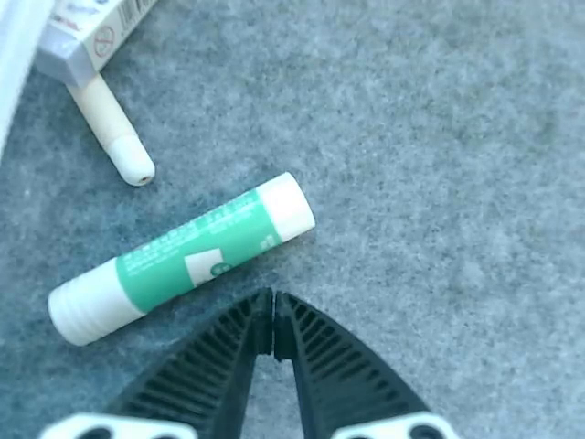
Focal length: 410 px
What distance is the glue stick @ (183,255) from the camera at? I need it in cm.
Approx. 12.2 cm
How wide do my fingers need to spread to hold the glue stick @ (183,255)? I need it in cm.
Approx. 1.9 cm
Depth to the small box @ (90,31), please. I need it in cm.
Approx. 12.7 cm
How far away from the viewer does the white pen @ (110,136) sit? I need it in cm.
Approx. 13.8 cm
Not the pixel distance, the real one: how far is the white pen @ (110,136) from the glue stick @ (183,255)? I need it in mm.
Approx. 50 mm
